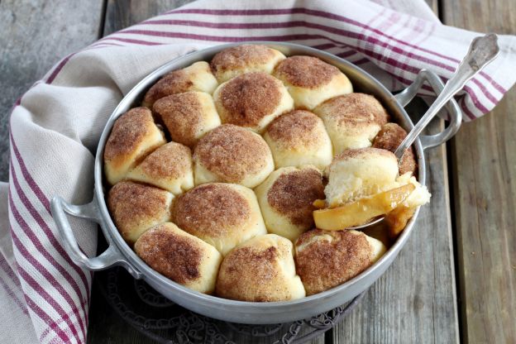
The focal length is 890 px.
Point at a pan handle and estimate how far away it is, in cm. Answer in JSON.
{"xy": [72, 241], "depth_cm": 63.3}
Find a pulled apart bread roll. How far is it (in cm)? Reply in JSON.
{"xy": [220, 214], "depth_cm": 62.6}
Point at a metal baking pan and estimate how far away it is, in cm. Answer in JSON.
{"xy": [217, 303], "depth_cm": 60.0}
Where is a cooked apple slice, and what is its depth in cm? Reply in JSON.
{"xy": [361, 209], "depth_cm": 60.0}
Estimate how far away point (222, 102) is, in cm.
69.1
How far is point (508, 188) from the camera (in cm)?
77.2
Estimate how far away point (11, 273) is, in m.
0.700
